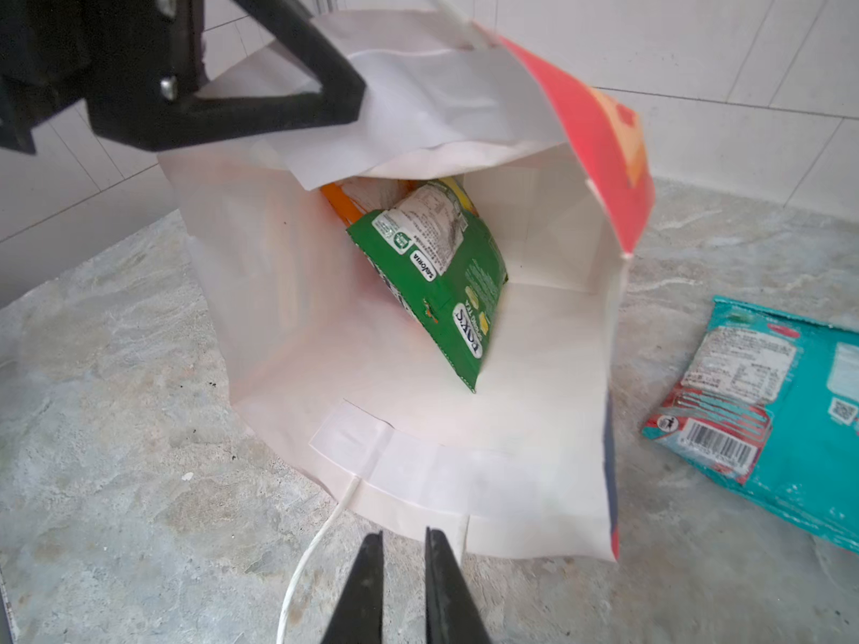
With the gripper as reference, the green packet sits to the right.
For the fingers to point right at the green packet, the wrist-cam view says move up.
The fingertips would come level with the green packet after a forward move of 0.192 m.
